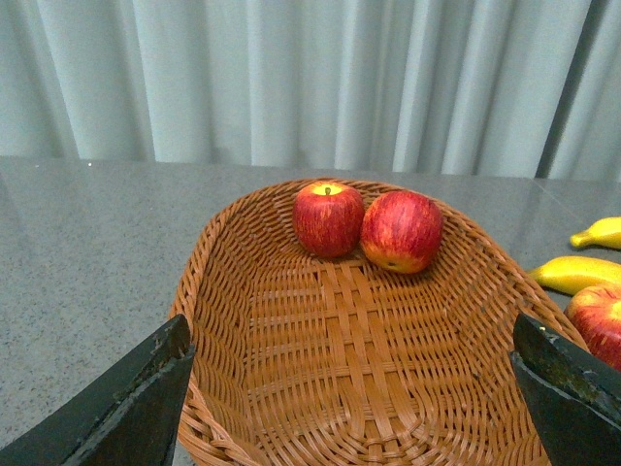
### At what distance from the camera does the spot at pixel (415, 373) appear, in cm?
Roughly 25.9 cm from the viewpoint.

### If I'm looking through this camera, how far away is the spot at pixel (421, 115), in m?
It's about 0.610 m away.

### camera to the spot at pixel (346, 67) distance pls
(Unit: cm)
Its depth is about 57.2 cm.

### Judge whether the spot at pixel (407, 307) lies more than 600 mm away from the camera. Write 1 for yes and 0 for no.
0

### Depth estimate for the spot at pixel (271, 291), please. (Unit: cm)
I'd estimate 33.3 cm.

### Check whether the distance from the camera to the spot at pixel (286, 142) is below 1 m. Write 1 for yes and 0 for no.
1

